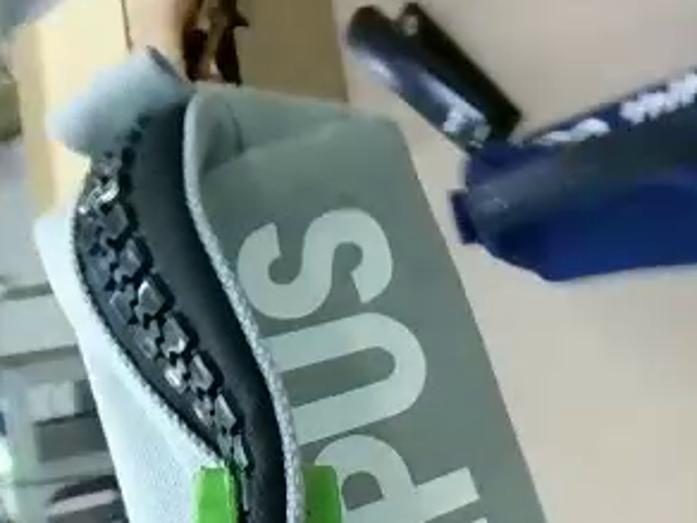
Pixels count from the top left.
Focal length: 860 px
**Range to the surface at [187, 161]?**
Approximately 6.1 inches

**Is the surface at [686, 328] nearer the camera than the surface at [68, 485] is?**
Yep

**i need the depth for the surface at [184, 323]**
Approximately 5.7 inches

**Compare the depth of the surface at [58, 32] and the surface at [328, 290]; which is closer to the camera?**
The surface at [328, 290]

**The surface at [68, 485] from the surface at [686, 328], distance?**
Approximately 86.5 inches

